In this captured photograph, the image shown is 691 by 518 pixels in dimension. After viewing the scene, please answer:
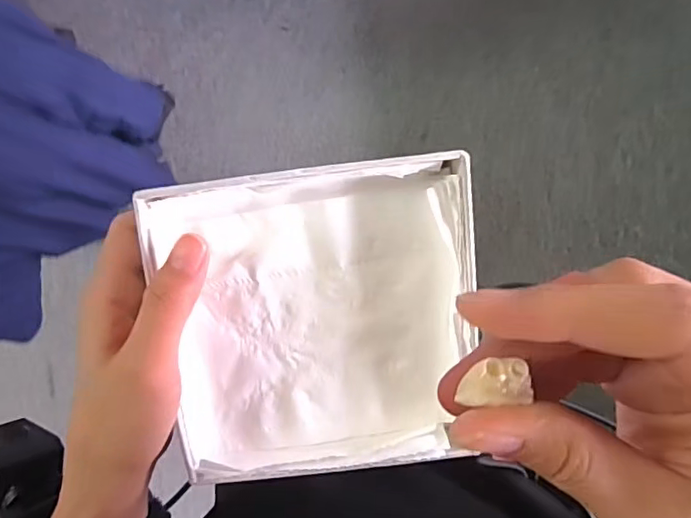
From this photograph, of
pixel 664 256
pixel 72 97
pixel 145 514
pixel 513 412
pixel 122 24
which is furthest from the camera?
pixel 122 24

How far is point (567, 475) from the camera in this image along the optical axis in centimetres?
12.6

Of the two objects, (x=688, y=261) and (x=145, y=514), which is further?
(x=688, y=261)

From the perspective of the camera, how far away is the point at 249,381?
0.775 feet

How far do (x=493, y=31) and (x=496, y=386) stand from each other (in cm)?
130.6

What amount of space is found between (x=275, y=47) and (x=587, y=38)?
680 millimetres

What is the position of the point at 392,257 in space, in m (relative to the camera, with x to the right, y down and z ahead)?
(0.019, 0.000, 0.232)

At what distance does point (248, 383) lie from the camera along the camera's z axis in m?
0.236

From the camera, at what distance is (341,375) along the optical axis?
0.778 ft

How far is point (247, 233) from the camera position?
0.228 metres

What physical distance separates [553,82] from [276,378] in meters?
1.241

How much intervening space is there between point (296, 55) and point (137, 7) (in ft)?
1.334

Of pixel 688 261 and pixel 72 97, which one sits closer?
pixel 72 97

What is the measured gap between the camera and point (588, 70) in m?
1.304

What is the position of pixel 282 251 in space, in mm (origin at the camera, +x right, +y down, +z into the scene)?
(-26, -2, 228)

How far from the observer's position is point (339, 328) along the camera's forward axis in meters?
0.233

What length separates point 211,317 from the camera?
0.231m

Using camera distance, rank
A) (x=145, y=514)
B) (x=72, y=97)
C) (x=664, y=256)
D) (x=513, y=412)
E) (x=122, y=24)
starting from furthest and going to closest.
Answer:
(x=122, y=24) → (x=664, y=256) → (x=72, y=97) → (x=145, y=514) → (x=513, y=412)

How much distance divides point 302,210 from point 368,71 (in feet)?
3.802

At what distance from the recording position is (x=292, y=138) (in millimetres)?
1322

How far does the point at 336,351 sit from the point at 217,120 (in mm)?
1194

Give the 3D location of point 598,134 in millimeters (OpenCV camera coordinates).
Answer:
(552, -268, 1302)

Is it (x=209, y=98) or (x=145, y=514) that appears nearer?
(x=145, y=514)
